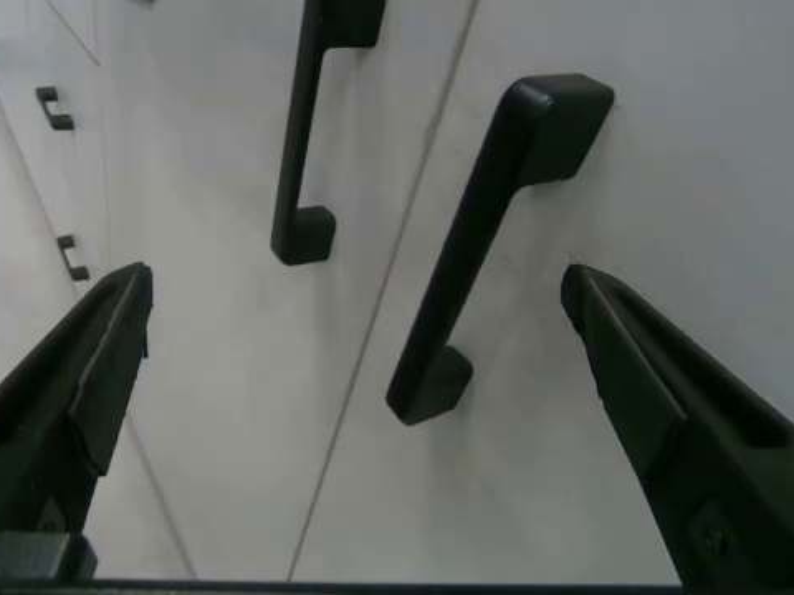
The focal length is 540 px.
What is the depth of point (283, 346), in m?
0.274
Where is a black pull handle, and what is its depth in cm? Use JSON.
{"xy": [551, 109], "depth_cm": 10.9}
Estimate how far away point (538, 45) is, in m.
0.129
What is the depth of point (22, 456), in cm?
7.2
